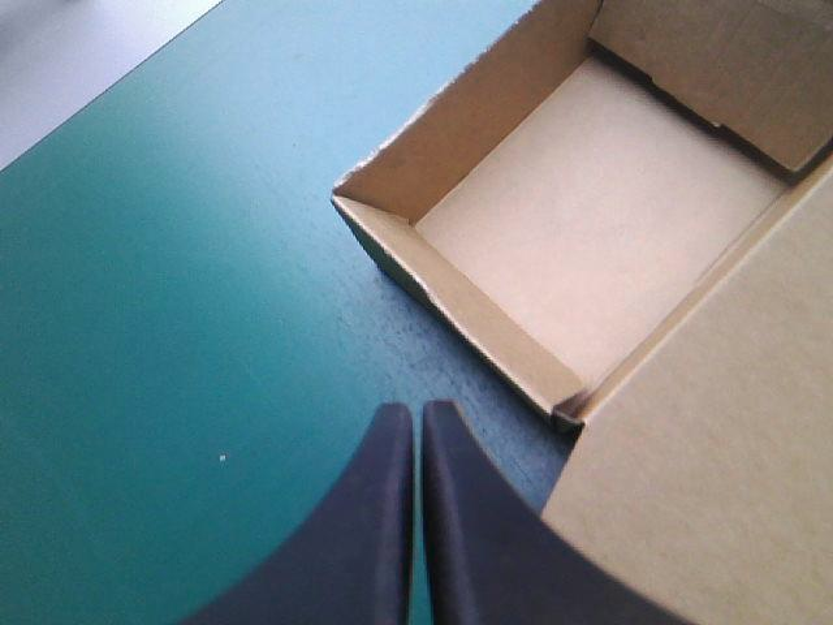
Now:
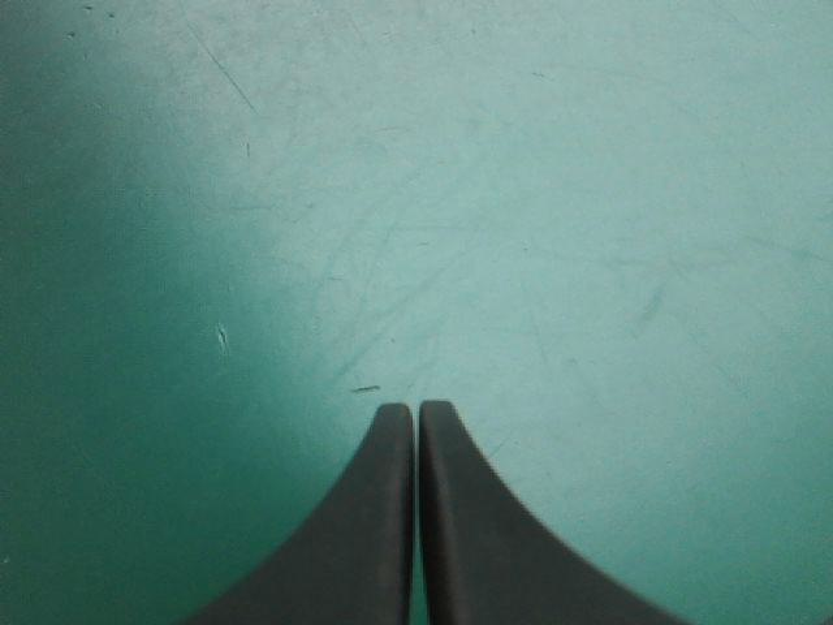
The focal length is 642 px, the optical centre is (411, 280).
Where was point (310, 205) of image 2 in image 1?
hidden
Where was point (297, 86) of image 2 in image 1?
hidden
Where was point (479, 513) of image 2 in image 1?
on the gripper
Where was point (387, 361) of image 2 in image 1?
out of view
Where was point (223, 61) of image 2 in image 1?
hidden
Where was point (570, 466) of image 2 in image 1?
out of view
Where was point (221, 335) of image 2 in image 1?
out of view
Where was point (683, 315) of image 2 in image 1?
out of view
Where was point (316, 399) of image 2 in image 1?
out of view
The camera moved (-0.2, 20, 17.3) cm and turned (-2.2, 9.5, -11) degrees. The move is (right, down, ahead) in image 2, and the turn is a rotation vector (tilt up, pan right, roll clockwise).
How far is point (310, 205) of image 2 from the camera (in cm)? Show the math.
Match in image 1: hidden, so can't triangulate
Estimated depth ≈ 22.4 cm
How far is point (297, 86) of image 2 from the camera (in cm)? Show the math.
Match in image 1: hidden, so can't triangulate
Estimated depth ≈ 23.8 cm
